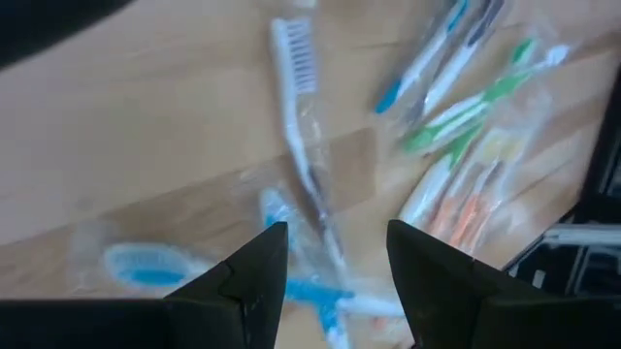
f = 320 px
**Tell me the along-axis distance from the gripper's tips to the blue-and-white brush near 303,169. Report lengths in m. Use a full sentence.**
Only counting the approach direction, the blue-and-white brush near 303,169 is forward of the fingertip plane by 0.056 m.

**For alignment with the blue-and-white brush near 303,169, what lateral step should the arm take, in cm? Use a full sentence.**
The arm's lateral step to align the jaws with the blue-and-white brush near 303,169 is 1.5 cm to the left.

